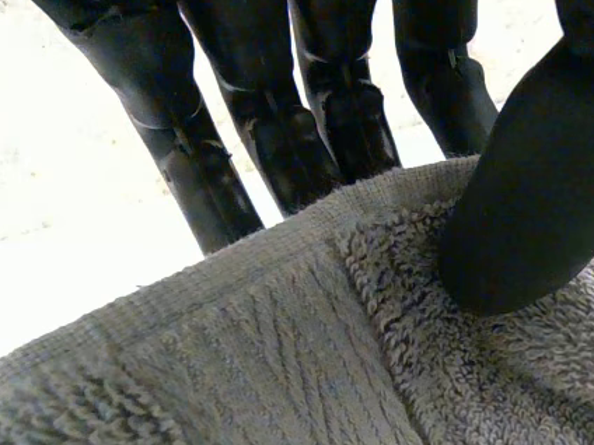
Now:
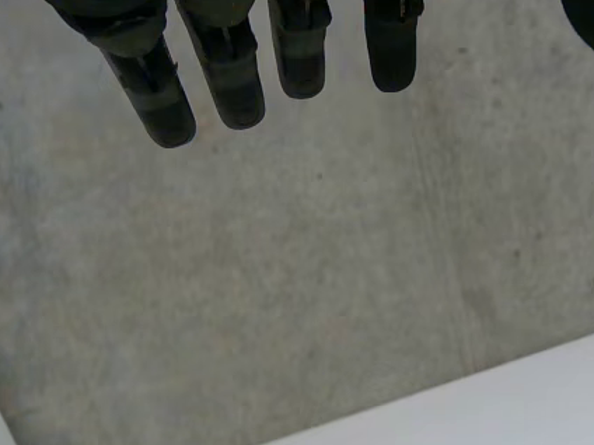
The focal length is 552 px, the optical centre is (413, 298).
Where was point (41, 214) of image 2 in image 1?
out of view
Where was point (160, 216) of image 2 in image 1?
out of view
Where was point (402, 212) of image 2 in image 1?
out of view
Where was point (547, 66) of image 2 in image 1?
out of view
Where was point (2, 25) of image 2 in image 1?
out of view
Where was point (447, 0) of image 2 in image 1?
out of view
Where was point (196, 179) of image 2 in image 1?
out of view
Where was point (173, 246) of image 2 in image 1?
out of view
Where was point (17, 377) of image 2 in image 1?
out of view
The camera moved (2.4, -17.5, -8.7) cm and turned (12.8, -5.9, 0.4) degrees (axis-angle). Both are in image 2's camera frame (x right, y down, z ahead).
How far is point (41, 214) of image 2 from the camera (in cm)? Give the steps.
In image 1: out of view, so can't triangulate
Estimated depth ~ 60.5 cm
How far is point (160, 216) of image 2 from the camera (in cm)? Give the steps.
In image 1: out of view, so can't triangulate
Estimated depth ~ 63.7 cm
